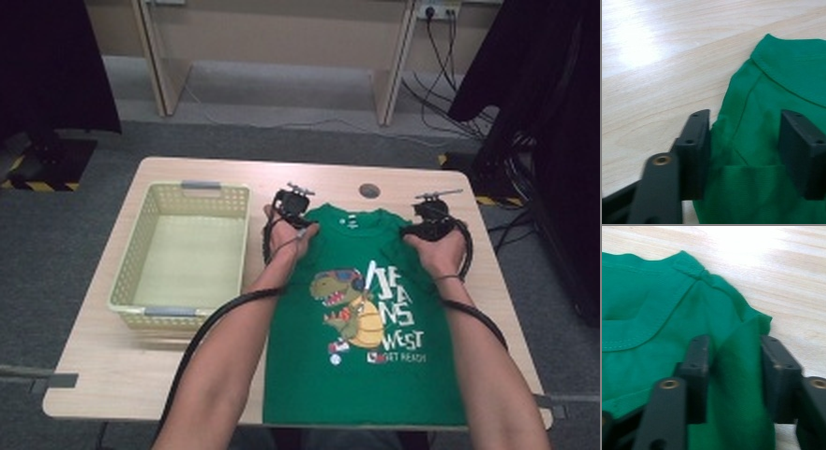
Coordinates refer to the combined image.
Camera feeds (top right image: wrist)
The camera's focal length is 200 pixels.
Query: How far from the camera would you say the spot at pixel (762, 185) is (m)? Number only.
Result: 0.083
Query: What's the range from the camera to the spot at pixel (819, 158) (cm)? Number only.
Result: 6.4
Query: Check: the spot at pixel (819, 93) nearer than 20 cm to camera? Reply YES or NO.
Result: YES
